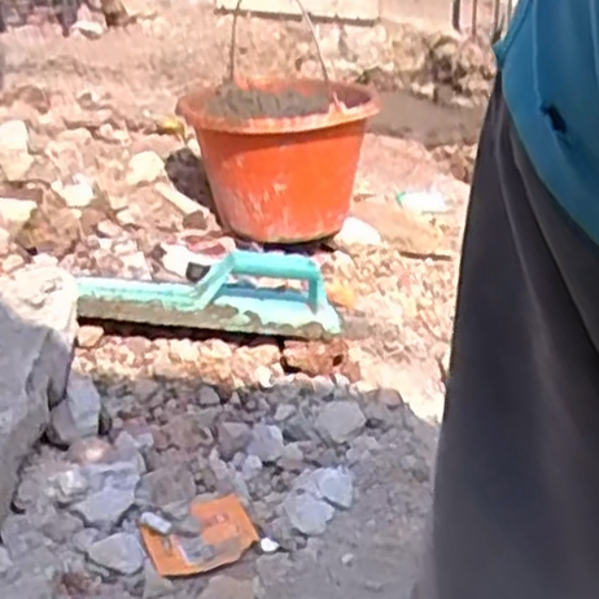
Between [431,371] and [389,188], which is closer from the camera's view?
[431,371]

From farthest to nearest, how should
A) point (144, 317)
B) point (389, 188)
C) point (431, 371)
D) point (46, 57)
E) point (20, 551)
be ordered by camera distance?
point (46, 57) → point (389, 188) → point (431, 371) → point (144, 317) → point (20, 551)

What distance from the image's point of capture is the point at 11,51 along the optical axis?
82.25 inches

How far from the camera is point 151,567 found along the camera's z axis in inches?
24.72

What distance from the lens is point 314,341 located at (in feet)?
2.78

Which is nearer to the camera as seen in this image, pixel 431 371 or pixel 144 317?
pixel 144 317

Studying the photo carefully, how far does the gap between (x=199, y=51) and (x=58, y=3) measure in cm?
45.9

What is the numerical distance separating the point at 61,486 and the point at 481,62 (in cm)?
217.2

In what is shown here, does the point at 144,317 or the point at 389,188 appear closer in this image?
the point at 144,317

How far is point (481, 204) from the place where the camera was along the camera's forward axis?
10.05 inches

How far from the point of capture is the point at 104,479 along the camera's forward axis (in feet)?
2.21

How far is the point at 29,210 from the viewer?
37.54 inches

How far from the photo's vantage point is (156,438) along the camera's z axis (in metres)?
0.75

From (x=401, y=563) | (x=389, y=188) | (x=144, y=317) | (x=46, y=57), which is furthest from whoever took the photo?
(x=46, y=57)

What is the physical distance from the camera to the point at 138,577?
61.9 centimetres

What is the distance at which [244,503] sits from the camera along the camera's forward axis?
70.3cm

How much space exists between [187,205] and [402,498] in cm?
47.2

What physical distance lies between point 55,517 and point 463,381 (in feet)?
1.50

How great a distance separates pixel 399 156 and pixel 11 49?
1081mm

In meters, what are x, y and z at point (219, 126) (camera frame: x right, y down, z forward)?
(-0.084, -0.182, 0.934)

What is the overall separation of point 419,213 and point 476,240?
108.7 cm

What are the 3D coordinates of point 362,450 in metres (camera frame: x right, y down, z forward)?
(0.054, 0.129, 0.767)

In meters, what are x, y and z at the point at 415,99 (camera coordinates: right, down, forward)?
(0.343, -0.592, 2.616)
